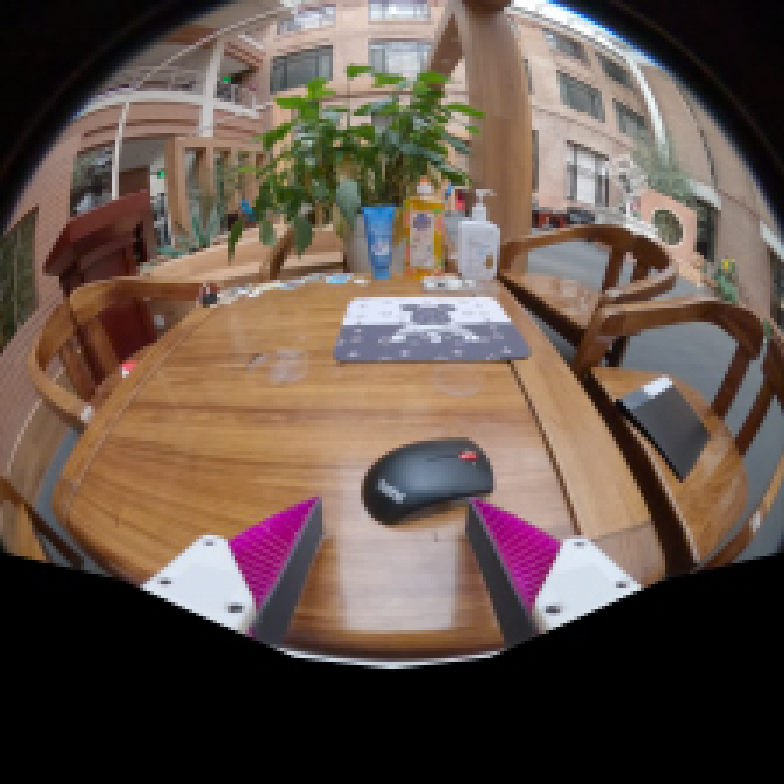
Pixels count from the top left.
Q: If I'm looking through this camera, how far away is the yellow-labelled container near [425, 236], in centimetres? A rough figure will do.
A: ~55 cm.
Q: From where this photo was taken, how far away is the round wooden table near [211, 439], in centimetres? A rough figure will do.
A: ~27 cm.
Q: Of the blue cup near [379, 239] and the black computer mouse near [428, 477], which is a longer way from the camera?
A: The blue cup.
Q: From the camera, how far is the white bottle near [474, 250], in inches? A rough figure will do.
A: ~22 in.
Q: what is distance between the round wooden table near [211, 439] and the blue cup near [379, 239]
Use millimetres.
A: ~493 mm.
